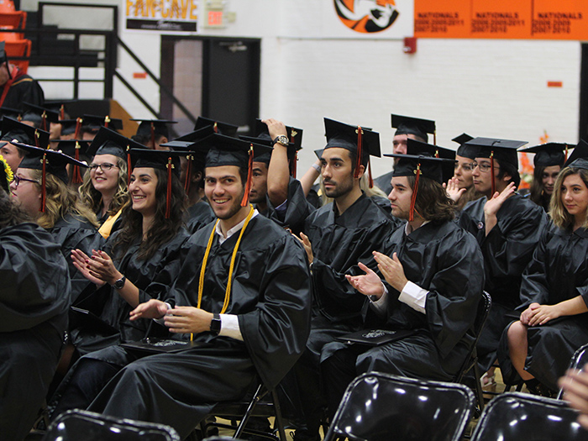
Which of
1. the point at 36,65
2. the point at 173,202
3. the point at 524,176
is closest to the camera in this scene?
the point at 173,202

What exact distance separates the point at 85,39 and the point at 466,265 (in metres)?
16.3

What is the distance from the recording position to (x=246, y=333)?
6.43 metres

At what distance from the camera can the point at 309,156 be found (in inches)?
810

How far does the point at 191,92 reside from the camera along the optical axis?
74.4 feet

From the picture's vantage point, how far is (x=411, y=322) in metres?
7.54

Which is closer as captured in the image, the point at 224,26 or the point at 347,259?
the point at 347,259

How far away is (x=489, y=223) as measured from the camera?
31.2 feet

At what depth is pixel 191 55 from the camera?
21891 millimetres

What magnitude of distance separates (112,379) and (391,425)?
1.62 m

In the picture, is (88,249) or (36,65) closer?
(88,249)

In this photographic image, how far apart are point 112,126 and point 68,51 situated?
28.0ft

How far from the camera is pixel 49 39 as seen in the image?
22219mm

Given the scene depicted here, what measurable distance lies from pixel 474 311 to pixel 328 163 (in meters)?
2.12

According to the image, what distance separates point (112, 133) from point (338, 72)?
10.4 meters

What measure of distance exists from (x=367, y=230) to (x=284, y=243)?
180cm

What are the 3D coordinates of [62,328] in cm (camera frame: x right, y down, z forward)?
(-109, 51, 664)

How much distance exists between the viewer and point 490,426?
15.4ft

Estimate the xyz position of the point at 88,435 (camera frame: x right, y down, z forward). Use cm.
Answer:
(-67, 70, 460)

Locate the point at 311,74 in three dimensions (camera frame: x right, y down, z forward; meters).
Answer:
(0.25, -2.13, 20.58)

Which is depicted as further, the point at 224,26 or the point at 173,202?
the point at 224,26

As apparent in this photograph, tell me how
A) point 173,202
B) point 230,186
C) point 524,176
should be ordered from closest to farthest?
1. point 230,186
2. point 173,202
3. point 524,176

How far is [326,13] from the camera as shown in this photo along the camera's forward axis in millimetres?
20125
